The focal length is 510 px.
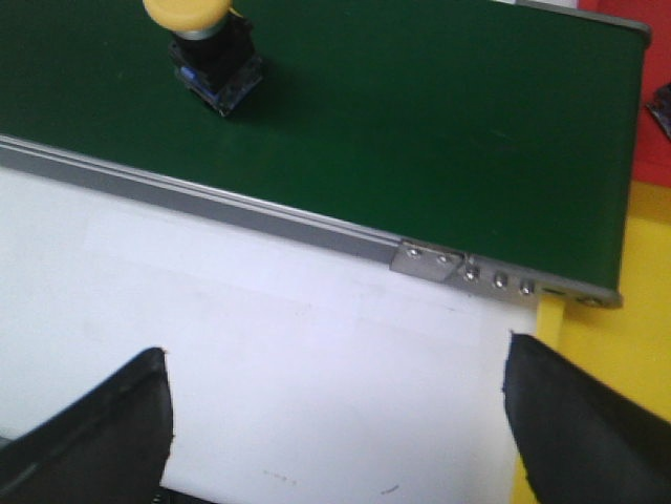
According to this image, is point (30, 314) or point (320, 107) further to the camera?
point (30, 314)

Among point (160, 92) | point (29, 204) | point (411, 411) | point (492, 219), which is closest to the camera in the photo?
point (492, 219)

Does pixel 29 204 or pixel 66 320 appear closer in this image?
pixel 66 320

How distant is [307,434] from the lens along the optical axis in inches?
12.07

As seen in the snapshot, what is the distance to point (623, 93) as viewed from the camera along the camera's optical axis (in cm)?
28.4

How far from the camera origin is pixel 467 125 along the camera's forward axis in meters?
0.28

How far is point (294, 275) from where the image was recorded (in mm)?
332

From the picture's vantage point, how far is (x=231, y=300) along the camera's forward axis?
12.91 inches

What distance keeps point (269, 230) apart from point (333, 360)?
0.306 ft

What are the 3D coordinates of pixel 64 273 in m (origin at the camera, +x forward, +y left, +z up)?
(0.334, 0.172, -0.022)

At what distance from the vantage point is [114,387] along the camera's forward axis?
3.65 inches

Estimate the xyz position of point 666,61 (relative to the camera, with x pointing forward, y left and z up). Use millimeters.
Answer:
(368, -236, 126)

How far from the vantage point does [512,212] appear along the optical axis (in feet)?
0.88

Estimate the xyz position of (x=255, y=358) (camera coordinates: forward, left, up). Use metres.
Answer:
(0.319, 0.047, -0.073)

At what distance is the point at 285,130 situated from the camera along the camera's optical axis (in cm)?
28.1

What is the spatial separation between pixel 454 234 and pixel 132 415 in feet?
0.66

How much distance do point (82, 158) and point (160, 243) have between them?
0.08 m

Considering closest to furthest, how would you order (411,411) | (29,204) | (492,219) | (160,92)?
(492,219)
(160,92)
(411,411)
(29,204)

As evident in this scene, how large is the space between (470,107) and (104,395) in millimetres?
246

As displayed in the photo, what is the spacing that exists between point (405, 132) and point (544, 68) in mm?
87

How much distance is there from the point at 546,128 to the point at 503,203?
0.05 metres

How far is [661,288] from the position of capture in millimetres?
325

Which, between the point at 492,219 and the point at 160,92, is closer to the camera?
the point at 492,219
